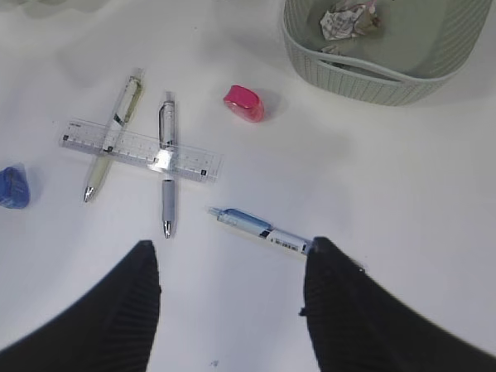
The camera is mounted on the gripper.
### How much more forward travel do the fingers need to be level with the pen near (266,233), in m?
0.212 metres

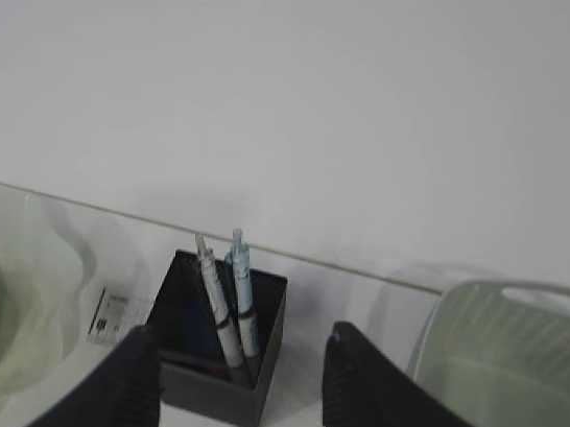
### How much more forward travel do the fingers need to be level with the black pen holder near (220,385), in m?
0.123 metres

